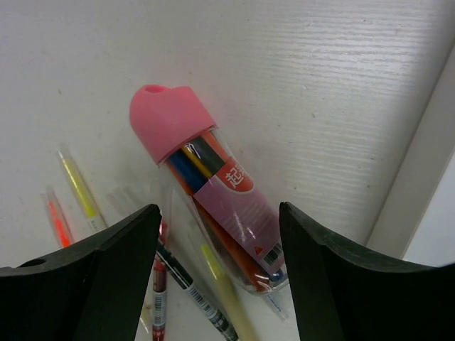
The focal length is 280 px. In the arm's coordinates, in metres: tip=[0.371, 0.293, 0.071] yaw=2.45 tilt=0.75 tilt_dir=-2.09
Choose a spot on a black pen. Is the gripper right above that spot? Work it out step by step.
Black pen: pixel (179, 273)
Going straight down, the gripper lands at: (219, 208)
Gap right in the image ~ -0.035 m
Gap up in the image ~ -0.055 m
Image right, in the arm's axes = (cos(yaw), sin(yaw)) = (cos(2.45), sin(2.45)) = (-0.770, 0.638)
Image up, in the arm's axes = (-sin(yaw), cos(yaw)) = (-0.638, -0.770)
Move = gap right * image right + gap up * image up = -0.035 * (-0.770, 0.638) + (-0.055) * (-0.638, -0.770) = (0.062, 0.020) m
New position = tip + move = (0.371, 0.293) + (0.062, 0.020) = (0.433, 0.313) m
Length of the move = sqrt(0.062**2 + 0.020**2) = 0.065 m
Lined up (within 0.02 m)? 0.065 >= 0.02, so no
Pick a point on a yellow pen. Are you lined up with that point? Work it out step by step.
Yellow pen: pixel (82, 195)
Going straight down, the gripper lands at: (219, 208)
Gap right in the image ~ -0.110 m
Gap up in the image ~ -0.002 m
Image right, in the arm's axes = (cos(yaw), sin(yaw)) = (cos(2.45), sin(2.45)) = (-0.770, 0.638)
Image up, in the arm's axes = (-sin(yaw), cos(yaw)) = (-0.638, -0.770)
Move = gap right * image right + gap up * image up = -0.110 * (-0.770, 0.638) + (-0.002) * (-0.638, -0.770) = (0.086, -0.069) m
New position = tip + move = (0.371, 0.293) + (0.086, -0.069) = (0.457, 0.224) m
Length of the move = sqrt(0.086**2 + (-0.069)**2) = 0.110 m
Lined up (within 0.02 m)? 0.110 >= 0.02, so no
